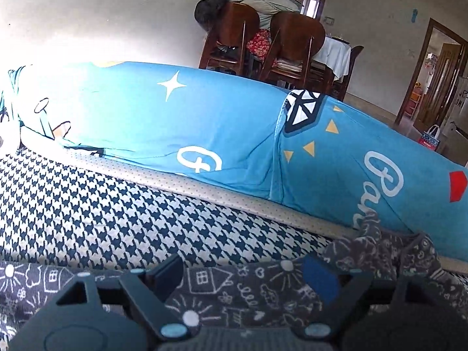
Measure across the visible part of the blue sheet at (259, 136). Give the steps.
Actual size ≈ 17.2 cm
Opposite edges: (243, 193), (274, 86)
Size in the image = √((274 - 243)² + (193 - 86)²) = 111 px
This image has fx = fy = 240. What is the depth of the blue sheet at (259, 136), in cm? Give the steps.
Distance = focal length × actual size / size in the image = 240 × 17.2 / 111 = 37.2 cm
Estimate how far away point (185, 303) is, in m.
0.232
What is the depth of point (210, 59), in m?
1.517
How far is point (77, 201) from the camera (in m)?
0.313
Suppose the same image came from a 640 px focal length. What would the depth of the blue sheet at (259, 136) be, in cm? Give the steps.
Distance = focal length × actual size / size in the image = 640 × 17.2 / 111 = 99.2 cm
